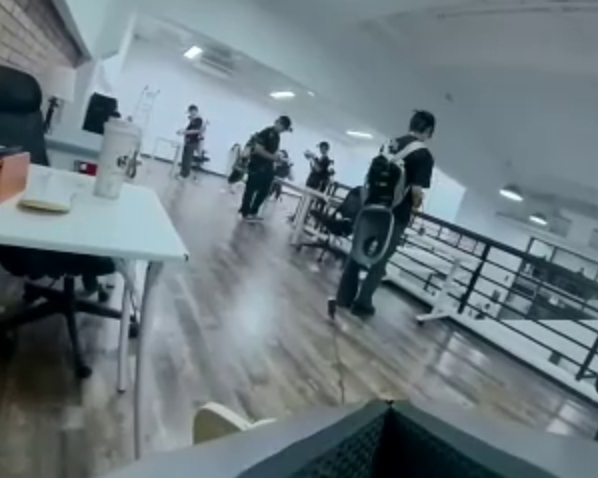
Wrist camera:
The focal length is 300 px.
<question>Checking: how far is the surface at (367, 35) from my camera right now?</question>
<answer>About 3.90 meters.</answer>
<question>How distant is the surface at (501, 197) from the surface at (567, 43)?</question>
<answer>About 2.52 meters.</answer>
<question>Say the depth of the surface at (499, 351).</question>
<answer>About 2.40 meters.</answer>
<question>Can you tell how far the surface at (501, 197) is from the camera?</question>
<answer>About 4.07 meters.</answer>
<question>I want to know how far the surface at (453, 283) is from the camera.</question>
<answer>About 2.84 meters.</answer>
<question>how far apart the surface at (367, 35) and the surface at (453, 283)</question>
<answer>About 3.68 meters.</answer>
<question>Distance of the surface at (567, 43) from the lens?</question>
<answer>About 2.09 meters.</answer>
<question>Checking: how far is the surface at (535, 109) from my camera right now?</question>
<answer>About 3.36 meters.</answer>
